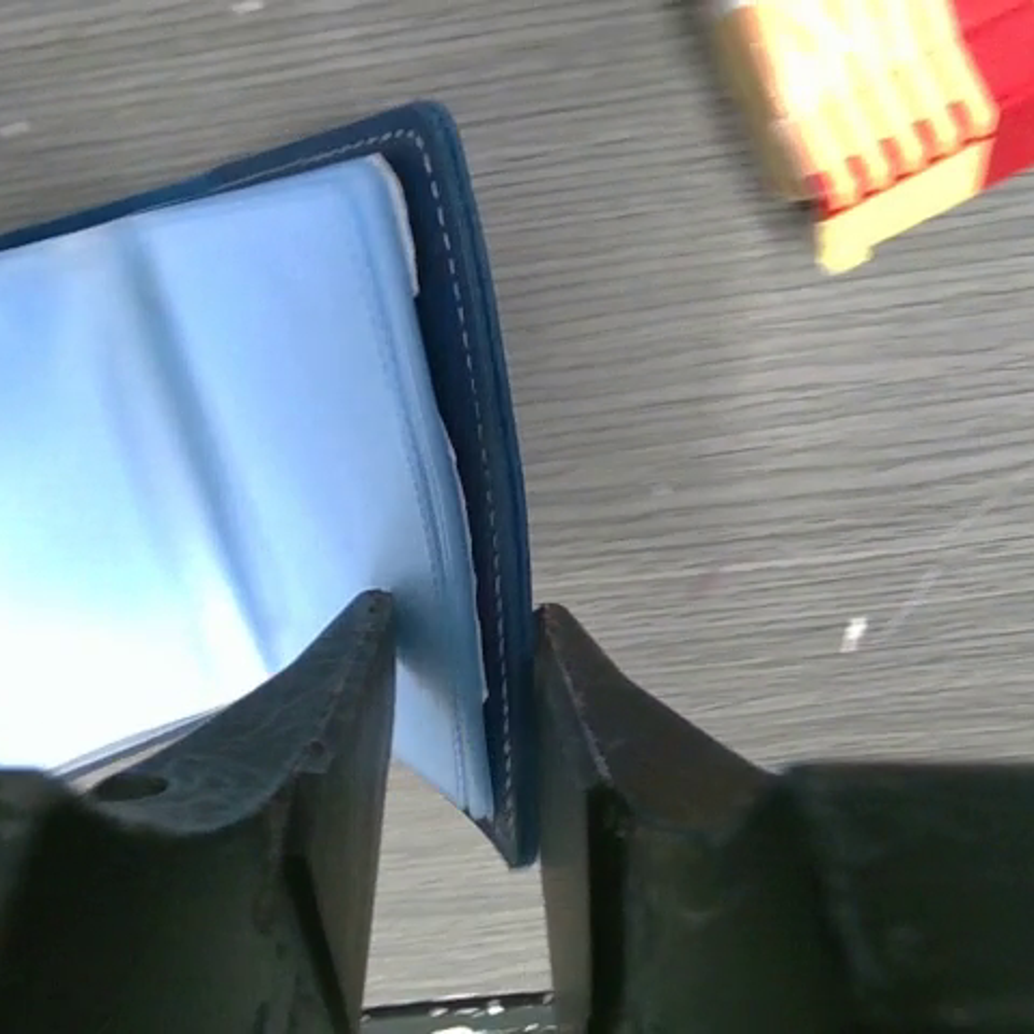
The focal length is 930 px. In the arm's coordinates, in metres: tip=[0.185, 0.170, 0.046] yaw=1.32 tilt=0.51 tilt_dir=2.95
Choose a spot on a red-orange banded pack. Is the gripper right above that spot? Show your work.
Red-orange banded pack: pixel (907, 98)
Going straight down, the gripper lands at: (460, 626)
Offset right in the picture ≈ 0.065 m
Offset up in the picture ≈ 0.078 m
Picture right, in the arm's axes = (cos(yaw), sin(yaw)) = (cos(1.32), sin(1.32)) = (0.248, 0.969)
Picture up, in the arm's axes = (-sin(yaw), cos(yaw)) = (-0.969, 0.248)
Move = offset right · picture right + offset up · picture up = 0.065 · (0.248, 0.969) + 0.078 · (-0.969, 0.248) = (-0.059, 0.082) m
Target = tip + move = (0.185, 0.170) + (-0.059, 0.082) = (0.126, 0.252) m
Length of the move = √((-0.059)² + 0.082²) = 0.101 m
Lined up (within 0.02 m)? 0.101 ≥ 0.02, so no
